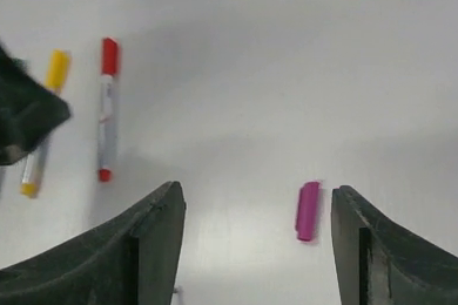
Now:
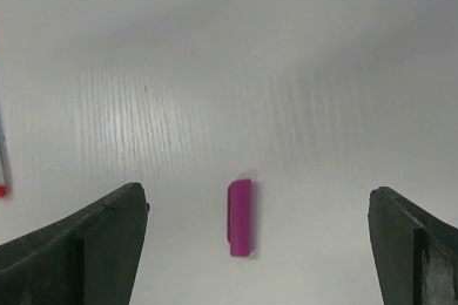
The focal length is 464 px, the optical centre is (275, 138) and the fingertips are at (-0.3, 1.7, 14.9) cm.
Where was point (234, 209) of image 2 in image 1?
[304, 204]
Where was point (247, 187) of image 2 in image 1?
[316, 187]
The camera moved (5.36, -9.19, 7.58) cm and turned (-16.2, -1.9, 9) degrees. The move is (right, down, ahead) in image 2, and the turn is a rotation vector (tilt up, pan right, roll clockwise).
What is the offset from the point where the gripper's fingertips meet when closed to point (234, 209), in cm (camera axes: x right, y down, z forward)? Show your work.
In image 1: (304, 204)
Lens distortion: small
With the camera's turn undone = (304, 204) rotated by (16.2, 1.9, -9) degrees = (319, 66)
Shift in y = 66 - 209 = -143 px
Pixels from centre = 66 - 138 = -72 px
Depth = (focal length * move down - pixels from centre * move ahead) / shift = (464 * (-9.19) - (-72) * 7.58) / (-143) = (-4264.16 - (-545.76)) / (-143) = -3718.4 / (-143) = 26.0 cm
Right of the camera = (x - centre x) * depth / focal length = (234 - 275) * 26.0 / 464 = -2.3 cm
Down from the camera = (y - centre y) * depth / focal length = (209 - 138) * 26.0 / 464 = 4.0 cm
Offset = (right, down, depth) - fingertips = (-2.3, 4.0, 26.0) - (-0.3, 1.7, 14.9) = (-2.0, 2.3, 11.1) cm
Is that point where the fingertips would close? no
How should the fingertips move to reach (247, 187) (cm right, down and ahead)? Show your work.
In image 1: (316, 187)
Lens distortion: small
With the camera's turn undone = (316, 187) rotated by (16.2, 1.9, -9) degrees = (329, 47)
Shift in y = 47 - 187 = -140 px
Pixels from centre = 47 - 138 = -91 px
Depth = (focal length * move down - pixels from centre * move ahead) / shift = (464 * (-9.19) - (-91) * 7.58) / (-140) = (-4264.16 - (-689.78)) / (-140) = -3574.38 / (-140) = 25.5 cm
Right of the camera = (x - centre x) * depth / focal length = (247 - 275) * 25.5 / 464 = -1.5 cm
Down from the camera = (y - centre y) * depth / focal length = (187 - 138) * 25.5 / 464 = 2.7 cm
Offset = (right, down, depth) - fingertips = (-1.5, 2.7, 25.5) - (-0.3, 1.7, 14.9) = (-1.2, 1.0, 10.6) cm
Is that point where the fingertips would close? no
